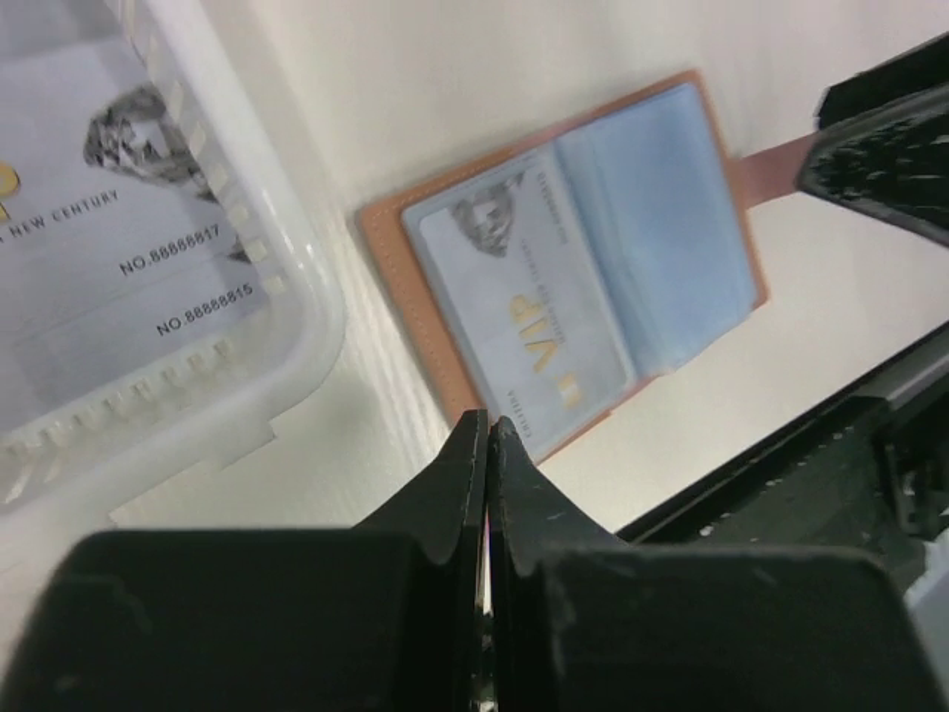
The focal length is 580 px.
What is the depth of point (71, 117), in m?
0.135
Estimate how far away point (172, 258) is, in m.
0.144
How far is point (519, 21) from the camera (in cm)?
19.4
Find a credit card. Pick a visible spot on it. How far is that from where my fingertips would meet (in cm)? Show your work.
Where the fingertips would meet: at (485, 431), depth ≈ 14.9 cm
Credit card: at (498, 244), depth ≈ 18.7 cm
Ahead = object depth − fingertip depth = 18.7 − 14.9 = 3.8 cm
Right of the fingertips ≈ 0.5 cm
Down from the fingertips ≈ -5.6 cm
Distance = √(ahead² + right² + down²) = √(3.8² + 0.5² + (-5.6)²) = 6.8 cm
